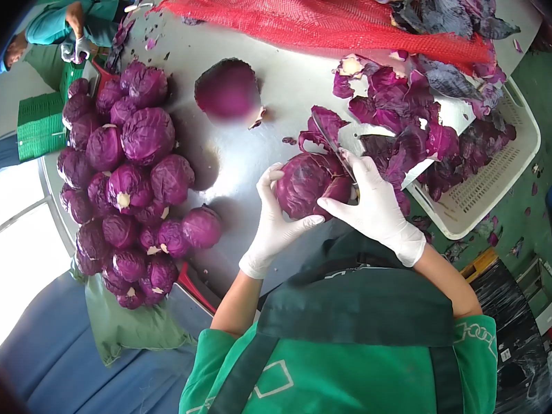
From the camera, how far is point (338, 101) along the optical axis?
32.8 cm

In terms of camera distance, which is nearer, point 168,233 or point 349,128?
point 349,128

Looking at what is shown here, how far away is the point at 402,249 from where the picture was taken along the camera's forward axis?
24.3 cm

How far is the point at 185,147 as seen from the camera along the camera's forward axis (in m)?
0.483

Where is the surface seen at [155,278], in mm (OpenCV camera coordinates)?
(-347, 201, 512)

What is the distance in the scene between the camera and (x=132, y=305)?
1.813ft

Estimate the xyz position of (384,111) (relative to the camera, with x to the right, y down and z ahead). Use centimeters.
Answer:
(17.7, -16.1, 29.4)

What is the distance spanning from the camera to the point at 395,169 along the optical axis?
329 mm

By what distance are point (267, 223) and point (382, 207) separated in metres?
0.170

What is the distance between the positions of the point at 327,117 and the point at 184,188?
0.336 metres

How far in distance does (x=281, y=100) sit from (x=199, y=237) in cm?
33.0

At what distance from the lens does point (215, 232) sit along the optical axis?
0.467 meters

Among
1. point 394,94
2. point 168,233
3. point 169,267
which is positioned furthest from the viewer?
point 169,267

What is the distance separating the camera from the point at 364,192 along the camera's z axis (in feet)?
0.855

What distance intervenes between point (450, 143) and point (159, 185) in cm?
57.5

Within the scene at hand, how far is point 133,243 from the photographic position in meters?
0.502

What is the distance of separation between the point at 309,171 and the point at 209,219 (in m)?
0.264

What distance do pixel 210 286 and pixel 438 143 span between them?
0.670 m

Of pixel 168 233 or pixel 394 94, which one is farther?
pixel 168 233

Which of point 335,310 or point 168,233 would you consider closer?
point 335,310

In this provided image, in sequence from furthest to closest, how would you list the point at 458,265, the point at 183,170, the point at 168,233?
the point at 458,265
the point at 168,233
the point at 183,170

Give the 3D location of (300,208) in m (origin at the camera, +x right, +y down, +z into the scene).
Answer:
(0.035, 0.002, 0.302)

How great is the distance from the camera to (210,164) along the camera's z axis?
47.8 cm
